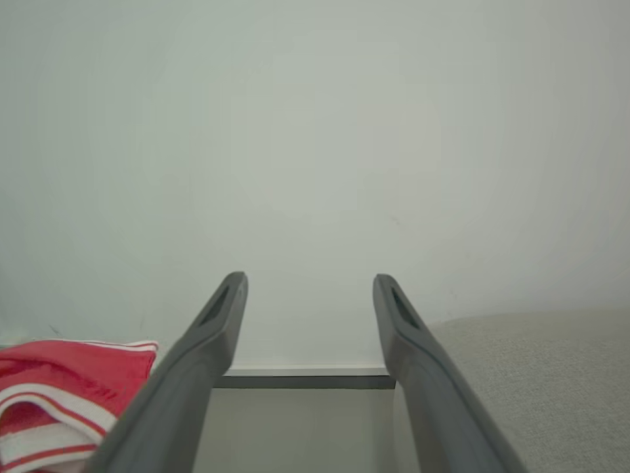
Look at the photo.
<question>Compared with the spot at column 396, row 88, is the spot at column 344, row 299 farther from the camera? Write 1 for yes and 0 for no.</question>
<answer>1</answer>
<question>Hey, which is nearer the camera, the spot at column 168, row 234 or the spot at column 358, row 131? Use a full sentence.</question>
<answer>Of the two, the spot at column 168, row 234 and the spot at column 358, row 131, the one nearest the camera is the spot at column 358, row 131.</answer>
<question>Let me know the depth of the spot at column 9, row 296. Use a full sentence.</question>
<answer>The distance from the camera to the spot at column 9, row 296 is 82.1 cm.</answer>
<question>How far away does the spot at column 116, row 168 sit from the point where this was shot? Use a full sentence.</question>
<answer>The z-distance from the camera to the spot at column 116, row 168 is 69.9 cm.</answer>
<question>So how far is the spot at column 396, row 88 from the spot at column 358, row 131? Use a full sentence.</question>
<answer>The distance separating the spot at column 396, row 88 and the spot at column 358, row 131 is roughly 10.0 cm.</answer>
